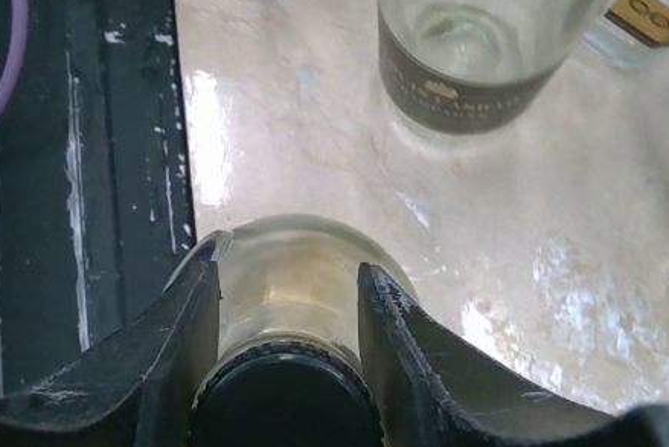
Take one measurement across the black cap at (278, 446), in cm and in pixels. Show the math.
True span ~ 2.7 cm
Edge pixels: (189, 446), (381, 446)
Span in the image = 381 - 189 = 192 px
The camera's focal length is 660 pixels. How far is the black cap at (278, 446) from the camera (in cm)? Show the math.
Depth = focal length * true span / span in the image = 660 * 2.7 / 192 = 9.3 cm
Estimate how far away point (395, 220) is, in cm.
34.9
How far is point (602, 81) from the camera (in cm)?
34.5
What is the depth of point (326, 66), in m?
0.366
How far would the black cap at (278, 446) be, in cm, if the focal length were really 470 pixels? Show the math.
Depth = focal length * true span / span in the image = 470 * 2.7 / 192 = 6.6 cm
